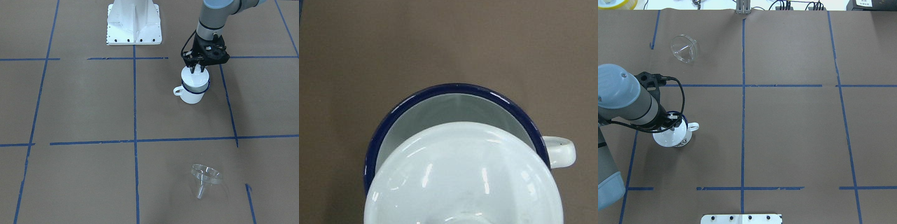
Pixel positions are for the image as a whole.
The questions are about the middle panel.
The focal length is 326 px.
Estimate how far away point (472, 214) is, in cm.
16.2
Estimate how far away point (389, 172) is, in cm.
16.4
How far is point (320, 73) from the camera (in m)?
0.298
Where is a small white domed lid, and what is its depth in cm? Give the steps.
Pixel: (461, 182)
Endpoints: (374, 179), (553, 179)
Span in pixels = 553 − 374 = 179 px
Physical span ≈ 9.2 cm
Distance from the camera = focal length × physical span ÷ span in pixels = 326 × 9.2 ÷ 179 = 16.8 cm
